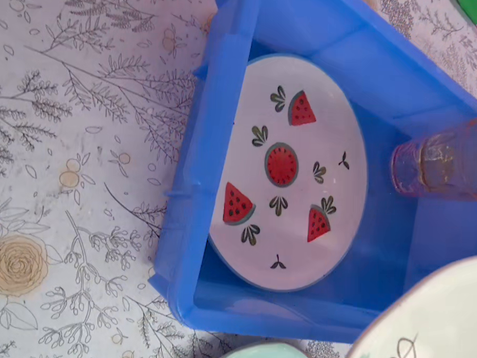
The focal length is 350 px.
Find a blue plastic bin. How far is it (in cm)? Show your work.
Pixel: (286, 8)
Edge pixels: (305, 338), (380, 18)
Size in the image = sqrt((380 - 305)**2 + (338 - 18)**2) = 329 px
True size ~ 24.2 cm
Distance = focal length * true size / size in the image = 350 * 24.2 / 329 = 25.7 cm
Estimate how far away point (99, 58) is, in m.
0.268
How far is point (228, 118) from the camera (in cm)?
21.6
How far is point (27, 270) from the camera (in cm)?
24.8
